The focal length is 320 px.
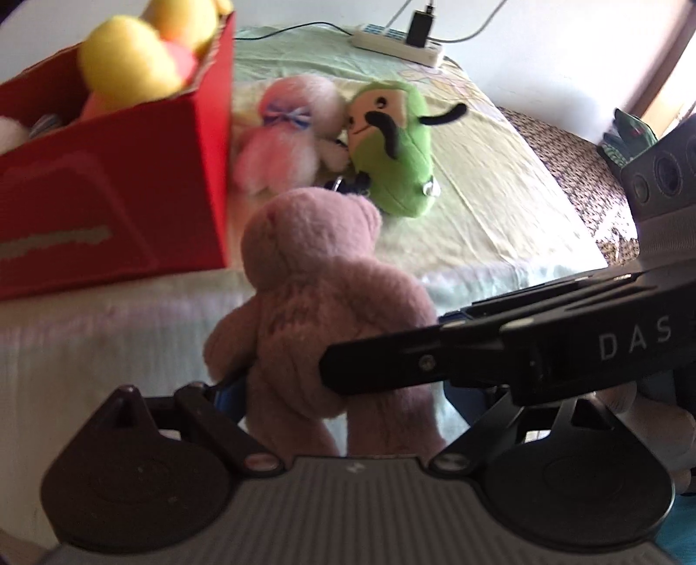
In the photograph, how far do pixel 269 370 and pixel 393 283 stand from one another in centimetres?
5.5

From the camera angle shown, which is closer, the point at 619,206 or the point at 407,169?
the point at 407,169

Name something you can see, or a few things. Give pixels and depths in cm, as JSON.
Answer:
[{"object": "red box", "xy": [117, 191], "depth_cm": 11.7}]

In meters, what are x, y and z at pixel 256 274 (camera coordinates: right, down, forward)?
(-0.042, -0.006, 0.129)

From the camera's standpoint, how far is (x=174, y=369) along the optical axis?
167mm

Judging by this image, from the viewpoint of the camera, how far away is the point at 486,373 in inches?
3.19

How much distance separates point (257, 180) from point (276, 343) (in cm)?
15.8

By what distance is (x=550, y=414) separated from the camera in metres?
0.081

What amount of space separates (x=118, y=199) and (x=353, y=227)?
0.117 meters

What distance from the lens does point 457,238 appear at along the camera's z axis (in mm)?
262

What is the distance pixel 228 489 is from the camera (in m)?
0.050

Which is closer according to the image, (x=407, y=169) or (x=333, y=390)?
(x=333, y=390)

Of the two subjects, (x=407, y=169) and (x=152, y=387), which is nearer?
(x=152, y=387)

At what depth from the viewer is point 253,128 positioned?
0.245 m

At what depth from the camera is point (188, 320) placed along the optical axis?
0.599 ft

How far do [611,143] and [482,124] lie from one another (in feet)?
2.595

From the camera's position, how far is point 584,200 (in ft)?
1.956

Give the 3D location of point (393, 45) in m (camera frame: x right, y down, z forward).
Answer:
(0.061, -0.425, 0.445)
